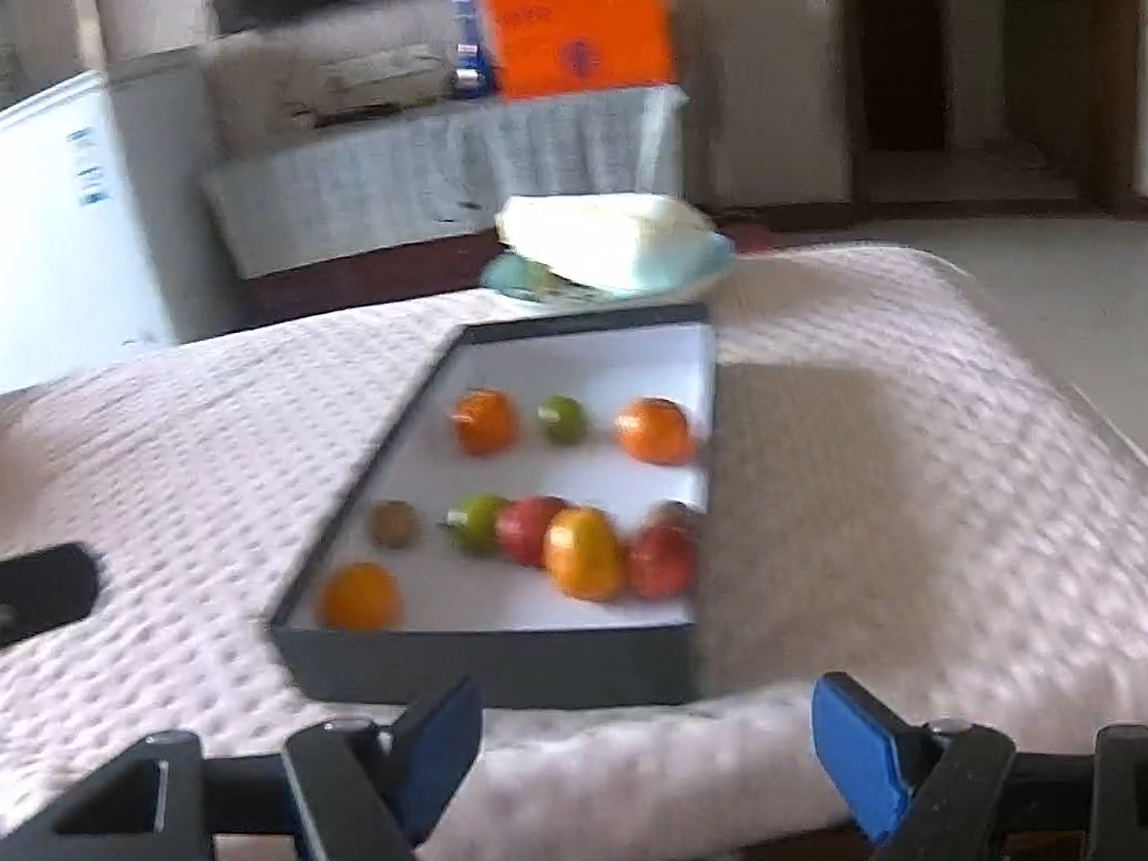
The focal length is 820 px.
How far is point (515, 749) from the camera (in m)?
0.271
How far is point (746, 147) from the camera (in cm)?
217.8
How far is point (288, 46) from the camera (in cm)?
198.0
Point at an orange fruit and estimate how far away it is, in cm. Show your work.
Location: (582, 554)
Edges: (583, 508), (583, 599)
Size in the image = 599 - 508 = 91 px
Actual size ≈ 3.7 cm
Depth = focal length × actual size / size in the image = 820 × 3.7 / 91 = 33.3 cm
